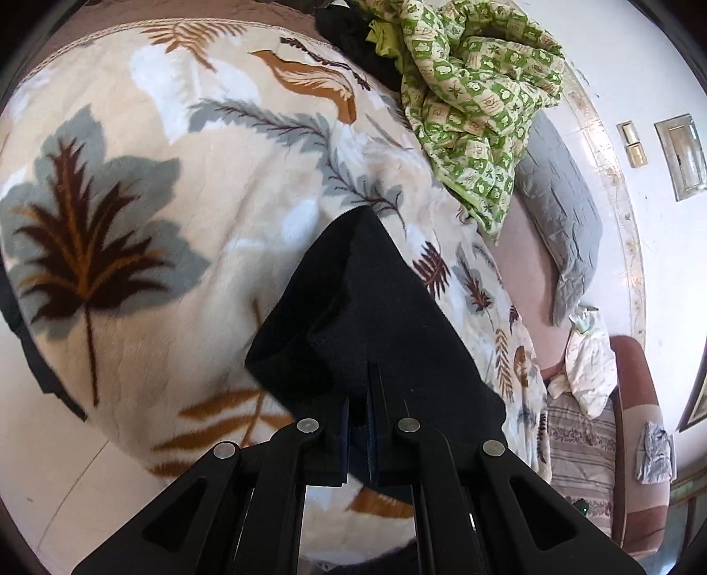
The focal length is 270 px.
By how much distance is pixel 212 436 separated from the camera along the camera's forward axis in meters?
0.116

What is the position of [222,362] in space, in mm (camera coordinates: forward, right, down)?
(130, -71, 32)

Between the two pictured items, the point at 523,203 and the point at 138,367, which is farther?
the point at 523,203

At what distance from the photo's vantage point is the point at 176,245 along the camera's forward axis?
0.123 meters

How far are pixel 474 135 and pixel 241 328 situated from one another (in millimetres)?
565

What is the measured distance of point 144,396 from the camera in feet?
0.317

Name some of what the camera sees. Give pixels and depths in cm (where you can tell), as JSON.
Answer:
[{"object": "cream blanket", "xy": [186, 248], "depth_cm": 12.6}, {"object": "grey pillow", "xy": [561, 208], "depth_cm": 53.5}, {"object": "reddish chair", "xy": [645, 398]}, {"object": "green patterned cloth", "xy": [477, 102], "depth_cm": 35.0}, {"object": "striped cushion", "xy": [579, 447]}]

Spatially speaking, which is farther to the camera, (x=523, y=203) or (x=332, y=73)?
(x=523, y=203)

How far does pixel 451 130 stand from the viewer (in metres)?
0.447

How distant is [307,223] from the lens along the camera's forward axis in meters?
0.191

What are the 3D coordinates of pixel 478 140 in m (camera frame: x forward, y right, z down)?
(0.451, 0.249, -0.334)

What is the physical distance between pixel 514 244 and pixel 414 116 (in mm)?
445

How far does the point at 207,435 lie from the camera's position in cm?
11.4

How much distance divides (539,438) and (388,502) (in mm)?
676

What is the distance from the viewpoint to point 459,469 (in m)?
0.062

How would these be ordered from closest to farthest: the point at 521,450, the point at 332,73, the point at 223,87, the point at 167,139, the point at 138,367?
1. the point at 138,367
2. the point at 167,139
3. the point at 223,87
4. the point at 332,73
5. the point at 521,450

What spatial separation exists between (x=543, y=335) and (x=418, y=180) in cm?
78.4

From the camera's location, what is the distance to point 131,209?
4.13 inches
